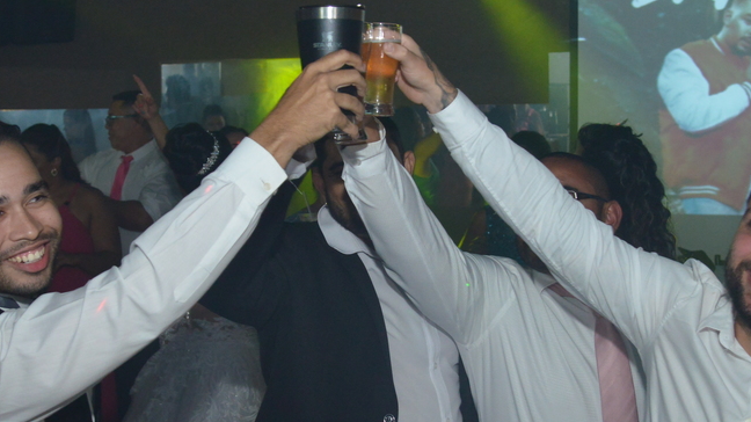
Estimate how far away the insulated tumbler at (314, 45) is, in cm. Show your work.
Edges: (338, 5), (338, 144)
Real span ≈ 17.8 cm
Span in the image = 144 - 5 = 139 px
Focal length ≈ 1200 px
Distance = focal length * real span / span in the image = 1200 * 17.8 / 139 = 153.7 cm
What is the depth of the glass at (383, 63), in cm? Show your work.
Edges: (383, 22), (374, 115)
Real span ≈ 12.3 cm
Span in the image = sqrt((383 - 374)^2 + (115 - 22)^2) = 93 px
Distance = focal length * real span / span in the image = 1200 * 12.3 / 93 = 158.7 cm
